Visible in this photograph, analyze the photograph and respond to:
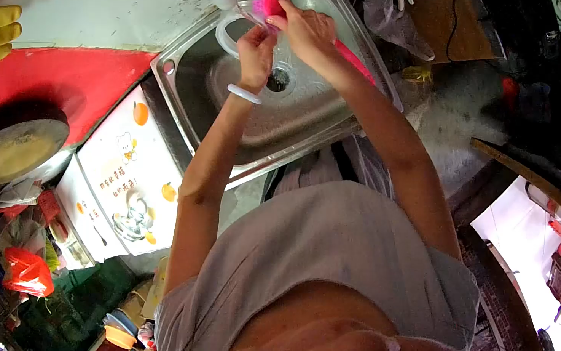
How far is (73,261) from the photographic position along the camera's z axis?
0.878 meters

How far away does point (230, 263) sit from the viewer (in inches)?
9.99

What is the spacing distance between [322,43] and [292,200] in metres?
0.226

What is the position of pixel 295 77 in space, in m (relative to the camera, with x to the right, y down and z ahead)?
(0.043, -0.277, 0.625)

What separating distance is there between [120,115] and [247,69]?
50.7cm

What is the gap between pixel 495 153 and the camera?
1036 mm

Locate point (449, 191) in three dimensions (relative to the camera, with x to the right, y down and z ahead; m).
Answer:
(1.079, 0.128, 1.210)

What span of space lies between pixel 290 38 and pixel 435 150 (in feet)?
4.069

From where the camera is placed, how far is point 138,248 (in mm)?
760

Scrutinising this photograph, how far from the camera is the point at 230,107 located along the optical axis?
34.2 cm

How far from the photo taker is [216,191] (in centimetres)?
35.1

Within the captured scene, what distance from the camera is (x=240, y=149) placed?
0.719 metres

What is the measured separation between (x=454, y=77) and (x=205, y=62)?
1271 millimetres

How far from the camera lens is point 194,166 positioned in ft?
1.108

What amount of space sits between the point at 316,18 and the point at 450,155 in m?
1.287

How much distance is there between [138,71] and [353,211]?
23.49 inches

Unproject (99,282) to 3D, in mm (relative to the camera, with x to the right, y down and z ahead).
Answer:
(-1930, 1208, 1757)

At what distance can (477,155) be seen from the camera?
1.074m
